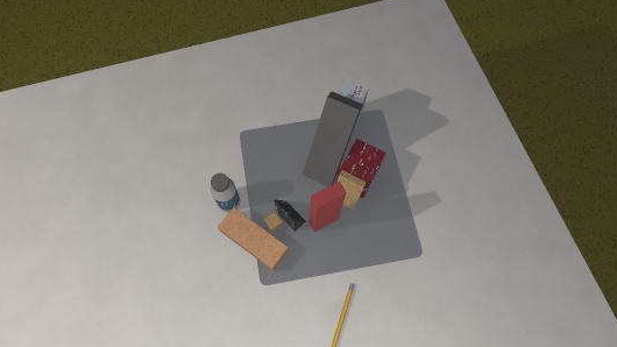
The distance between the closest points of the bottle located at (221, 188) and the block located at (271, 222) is 58 millimetres.
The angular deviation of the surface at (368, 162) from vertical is 90°.
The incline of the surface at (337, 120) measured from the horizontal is 58°.
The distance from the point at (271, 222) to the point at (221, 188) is 123 millimetres.
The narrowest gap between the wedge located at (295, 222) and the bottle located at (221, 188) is 70 millimetres.
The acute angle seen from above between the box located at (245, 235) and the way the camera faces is 57°.
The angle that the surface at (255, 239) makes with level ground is 0°.
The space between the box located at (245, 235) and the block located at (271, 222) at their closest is 8 millimetres.
